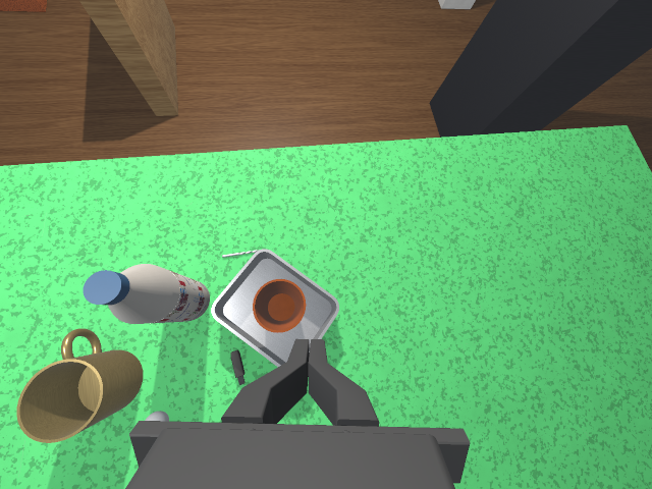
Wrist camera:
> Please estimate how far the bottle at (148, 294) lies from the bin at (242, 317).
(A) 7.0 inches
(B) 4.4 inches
(A)
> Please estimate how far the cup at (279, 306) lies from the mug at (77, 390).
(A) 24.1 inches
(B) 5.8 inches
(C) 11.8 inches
(C)
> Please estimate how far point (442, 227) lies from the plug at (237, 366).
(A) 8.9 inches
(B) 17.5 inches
(B)
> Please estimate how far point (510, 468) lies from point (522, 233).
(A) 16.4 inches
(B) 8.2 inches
(A)
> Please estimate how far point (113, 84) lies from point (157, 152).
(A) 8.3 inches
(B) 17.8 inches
(B)
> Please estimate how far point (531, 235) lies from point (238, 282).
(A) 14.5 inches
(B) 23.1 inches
(B)
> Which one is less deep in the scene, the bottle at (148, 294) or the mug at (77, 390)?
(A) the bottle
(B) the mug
(A)
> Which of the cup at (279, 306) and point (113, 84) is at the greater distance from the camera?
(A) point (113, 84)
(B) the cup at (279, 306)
(A)
